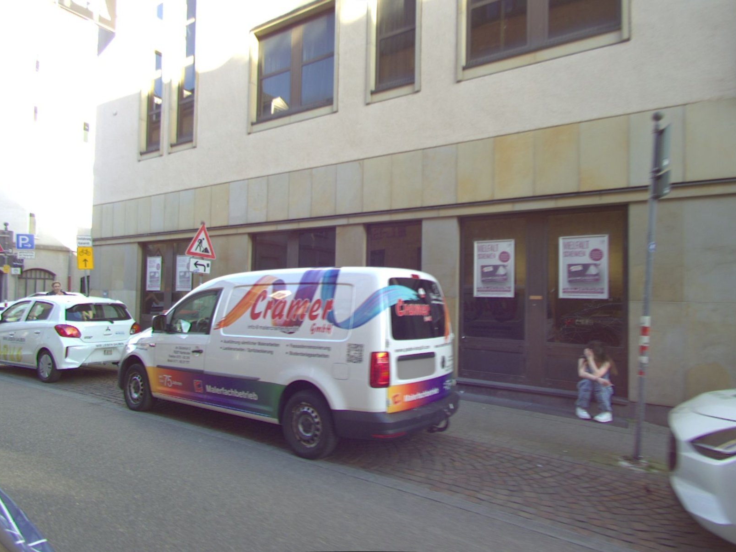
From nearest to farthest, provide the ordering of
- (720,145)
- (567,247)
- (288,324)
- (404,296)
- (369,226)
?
(404,296) < (288,324) < (720,145) < (567,247) < (369,226)

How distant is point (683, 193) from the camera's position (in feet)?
18.8

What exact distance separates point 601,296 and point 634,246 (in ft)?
2.51

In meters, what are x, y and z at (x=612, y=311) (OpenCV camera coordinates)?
(3.32, 0.46, 6.25)

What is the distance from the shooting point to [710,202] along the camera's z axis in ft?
18.4

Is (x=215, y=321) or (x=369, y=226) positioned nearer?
(x=215, y=321)

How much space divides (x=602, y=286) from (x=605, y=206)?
1.06 metres

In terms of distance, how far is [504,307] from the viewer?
704cm

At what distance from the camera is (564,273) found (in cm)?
659

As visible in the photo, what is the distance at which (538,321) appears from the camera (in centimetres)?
676

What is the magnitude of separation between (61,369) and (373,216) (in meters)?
5.77

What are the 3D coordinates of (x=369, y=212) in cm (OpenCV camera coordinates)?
(2, -111, 827)

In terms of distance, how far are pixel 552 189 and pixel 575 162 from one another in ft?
1.49

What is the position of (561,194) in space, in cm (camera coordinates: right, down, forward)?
(271, -111, 645)

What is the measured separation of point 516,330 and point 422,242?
2067 millimetres

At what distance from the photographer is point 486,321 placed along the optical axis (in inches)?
279

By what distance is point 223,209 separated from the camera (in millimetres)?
10354

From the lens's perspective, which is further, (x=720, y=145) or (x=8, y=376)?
(x=8, y=376)

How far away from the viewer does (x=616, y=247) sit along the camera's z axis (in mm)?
6236

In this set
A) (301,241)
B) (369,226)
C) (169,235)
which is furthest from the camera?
(169,235)

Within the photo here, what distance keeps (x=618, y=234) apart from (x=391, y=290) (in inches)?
145

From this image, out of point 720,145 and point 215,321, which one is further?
point 720,145

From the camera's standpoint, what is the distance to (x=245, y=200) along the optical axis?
9984 millimetres
